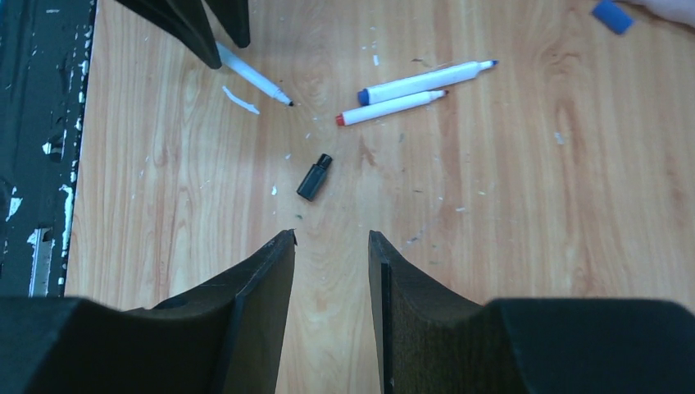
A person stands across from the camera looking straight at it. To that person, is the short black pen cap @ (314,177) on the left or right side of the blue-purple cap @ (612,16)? right
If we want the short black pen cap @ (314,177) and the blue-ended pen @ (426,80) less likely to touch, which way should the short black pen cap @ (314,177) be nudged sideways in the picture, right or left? left
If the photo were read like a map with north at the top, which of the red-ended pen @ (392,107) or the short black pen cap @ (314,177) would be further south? the short black pen cap
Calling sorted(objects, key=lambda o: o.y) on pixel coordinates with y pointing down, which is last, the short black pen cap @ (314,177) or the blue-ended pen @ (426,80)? the short black pen cap
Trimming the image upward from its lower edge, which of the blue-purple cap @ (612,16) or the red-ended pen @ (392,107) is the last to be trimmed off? the blue-purple cap
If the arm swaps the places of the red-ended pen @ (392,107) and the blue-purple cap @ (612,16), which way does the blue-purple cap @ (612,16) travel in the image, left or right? left
